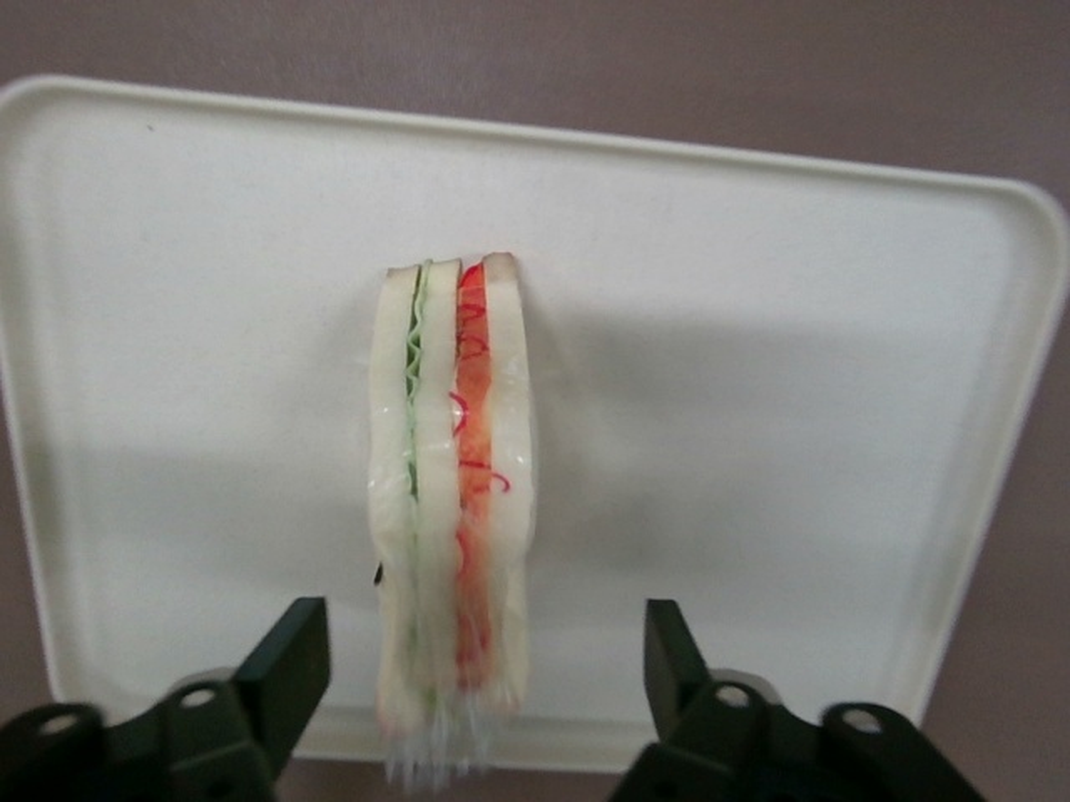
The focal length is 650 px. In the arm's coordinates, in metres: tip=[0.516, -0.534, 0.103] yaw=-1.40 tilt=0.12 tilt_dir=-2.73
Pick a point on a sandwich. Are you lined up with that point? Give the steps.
Sandwich: pixel (450, 500)
Going straight down, the gripper lands at: (494, 569)
Gap right in the image ≈ -0.012 m
Gap up in the image ≈ 0.021 m
Image right, in the arm's axes = (cos(yaw), sin(yaw)) = (cos(-1.40), sin(-1.40)) = (0.170, -0.985)
Image up, in the arm's axes = (-sin(yaw), cos(yaw)) = (0.985, 0.170)
Move = gap right × image right + gap up × image up = -0.012 × (0.170, -0.985) + 0.021 × (0.985, 0.170) = (0.019, 0.015) m
New position = tip + move = (0.516, -0.534) + (0.019, 0.015) = (0.535, -0.519) m
Distance to move = √(0.019² + 0.015²) = 0.024 m
Lined up (within 0.02 m)? 0.024 ≥ 0.02, so no
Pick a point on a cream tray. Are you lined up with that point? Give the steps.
Cream tray: pixel (803, 336)
Going straight down, the gripper lands at: (494, 569)
Gap right in the image ≈ 0.115 m
Gap up in the image ≈ 0.053 m
Image right, in the arm's axes = (cos(yaw), sin(yaw)) = (cos(-1.40), sin(-1.40)) = (0.170, -0.985)
Image up, in the arm's axes = (-sin(yaw), cos(yaw)) = (0.985, 0.170)
Move = gap right × image right + gap up × image up = 0.115 × (0.170, -0.985) + 0.053 × (0.985, 0.170) = (0.072, -0.104) m
New position = tip + move = (0.516, -0.534) + (0.072, -0.104) = (0.588, -0.638) m
Distance to move = √(0.072² + (-0.104)²) = 0.126 m
Lined up (within 0.02 m)? 0.126 ≥ 0.02, so no
